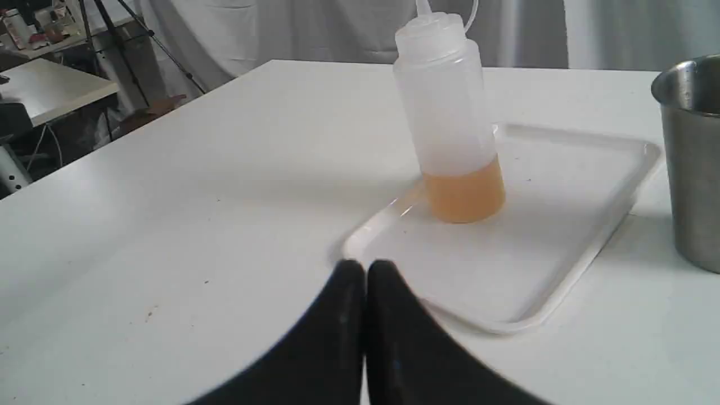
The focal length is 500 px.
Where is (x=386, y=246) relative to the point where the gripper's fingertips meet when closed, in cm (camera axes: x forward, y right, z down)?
(33.8, 2.0, 2.5)

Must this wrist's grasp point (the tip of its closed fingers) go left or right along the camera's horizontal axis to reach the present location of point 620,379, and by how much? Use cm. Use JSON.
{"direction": "right", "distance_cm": 15.2}

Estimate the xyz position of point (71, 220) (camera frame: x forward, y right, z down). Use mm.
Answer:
(656, -376, 40)

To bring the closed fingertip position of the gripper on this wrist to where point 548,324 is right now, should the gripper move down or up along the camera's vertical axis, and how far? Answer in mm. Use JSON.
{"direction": "down", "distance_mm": 65}

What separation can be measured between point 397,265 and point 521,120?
0.295 metres

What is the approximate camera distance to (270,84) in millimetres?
1023

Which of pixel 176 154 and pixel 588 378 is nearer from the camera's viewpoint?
pixel 588 378

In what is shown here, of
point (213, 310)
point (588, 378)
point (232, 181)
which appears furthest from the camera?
point (232, 181)

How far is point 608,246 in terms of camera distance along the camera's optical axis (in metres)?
0.401

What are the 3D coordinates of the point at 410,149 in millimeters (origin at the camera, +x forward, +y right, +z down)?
(625, 61, -50)

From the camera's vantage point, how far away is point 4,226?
26.93 inches

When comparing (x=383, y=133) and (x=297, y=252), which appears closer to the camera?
(x=297, y=252)

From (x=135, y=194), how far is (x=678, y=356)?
2.075 ft

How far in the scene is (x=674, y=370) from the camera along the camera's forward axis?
299 millimetres

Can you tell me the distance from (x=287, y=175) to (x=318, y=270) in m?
0.213

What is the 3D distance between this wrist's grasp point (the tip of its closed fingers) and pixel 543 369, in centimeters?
24.2

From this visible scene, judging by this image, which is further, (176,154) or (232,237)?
(176,154)

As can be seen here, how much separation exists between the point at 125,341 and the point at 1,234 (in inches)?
14.60

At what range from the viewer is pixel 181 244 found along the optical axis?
0.543 metres

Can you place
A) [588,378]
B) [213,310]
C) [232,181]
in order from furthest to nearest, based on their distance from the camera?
[232,181] → [213,310] → [588,378]

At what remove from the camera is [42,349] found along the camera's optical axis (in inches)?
17.31

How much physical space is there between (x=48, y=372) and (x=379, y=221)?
0.308m

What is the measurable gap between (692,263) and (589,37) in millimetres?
1023

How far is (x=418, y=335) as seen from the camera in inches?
3.21

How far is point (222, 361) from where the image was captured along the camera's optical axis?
1.249ft

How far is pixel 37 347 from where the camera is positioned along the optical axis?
443 millimetres

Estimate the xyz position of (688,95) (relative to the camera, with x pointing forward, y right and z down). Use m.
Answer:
(0.335, 0.216, -0.063)
